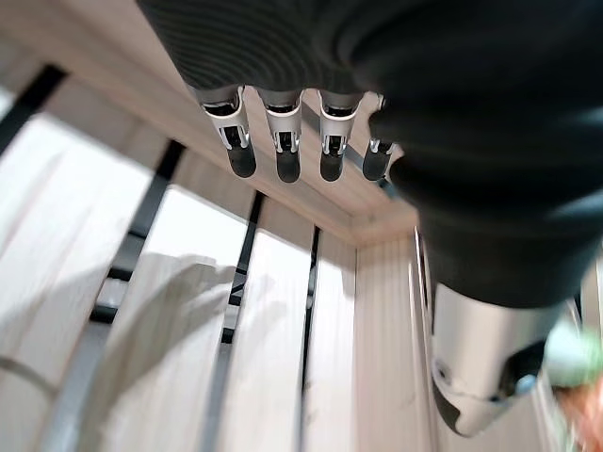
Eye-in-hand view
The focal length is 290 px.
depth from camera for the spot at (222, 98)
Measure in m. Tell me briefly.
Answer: The spot at (222, 98) sits 0.110 meters from the camera.
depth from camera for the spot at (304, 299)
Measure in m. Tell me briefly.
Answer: The spot at (304, 299) sits 0.268 meters from the camera.
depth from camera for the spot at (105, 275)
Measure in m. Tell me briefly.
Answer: The spot at (105, 275) sits 0.153 meters from the camera.
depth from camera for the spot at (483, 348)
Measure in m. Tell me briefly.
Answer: The spot at (483, 348) sits 0.064 meters from the camera.
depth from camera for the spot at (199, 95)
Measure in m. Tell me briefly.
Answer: The spot at (199, 95) sits 0.108 meters from the camera.
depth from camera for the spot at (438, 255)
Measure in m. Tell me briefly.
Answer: The spot at (438, 255) sits 0.061 meters from the camera.
